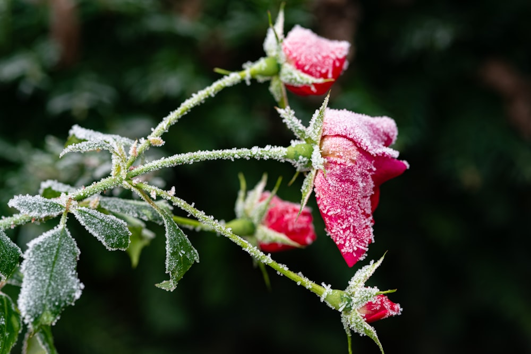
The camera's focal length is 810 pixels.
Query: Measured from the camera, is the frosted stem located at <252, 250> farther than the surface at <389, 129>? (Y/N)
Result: N
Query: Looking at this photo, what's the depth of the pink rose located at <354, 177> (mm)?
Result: 277 mm
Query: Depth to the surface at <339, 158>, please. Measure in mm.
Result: 278 mm
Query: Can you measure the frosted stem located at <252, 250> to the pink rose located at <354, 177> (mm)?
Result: 45 mm
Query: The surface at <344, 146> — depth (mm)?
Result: 277 mm
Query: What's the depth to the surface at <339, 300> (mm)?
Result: 272 mm
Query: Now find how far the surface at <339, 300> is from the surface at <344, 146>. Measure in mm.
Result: 52 mm
